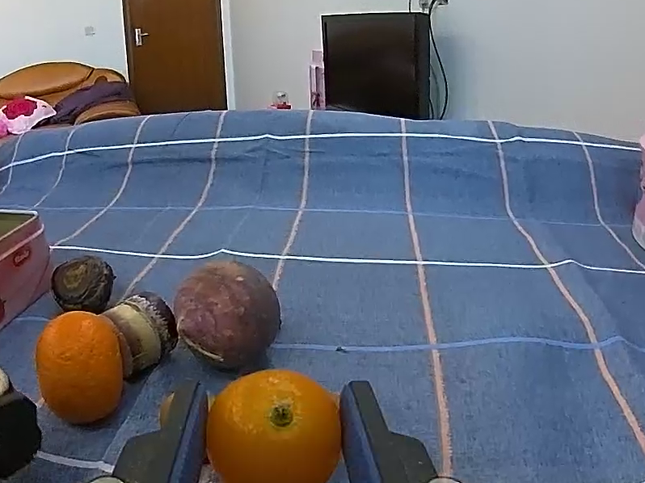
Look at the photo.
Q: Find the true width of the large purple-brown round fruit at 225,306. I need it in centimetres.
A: 4.8 cm.
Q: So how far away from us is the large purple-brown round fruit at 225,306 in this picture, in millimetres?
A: 211 mm.
